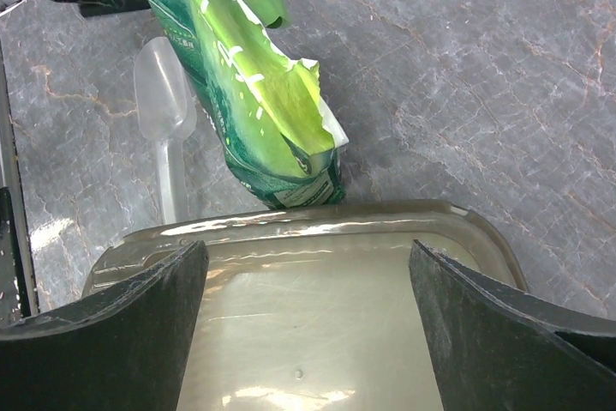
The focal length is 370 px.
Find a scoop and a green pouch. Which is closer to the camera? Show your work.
Scoop: at (163, 92), depth ≈ 40.0 cm
Green pouch: at (282, 135), depth ≈ 17.3 cm
Comparison: 17.3 < 40.0
Answer: green pouch
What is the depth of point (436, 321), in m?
0.117
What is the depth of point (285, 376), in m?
0.326
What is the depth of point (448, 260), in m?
0.123
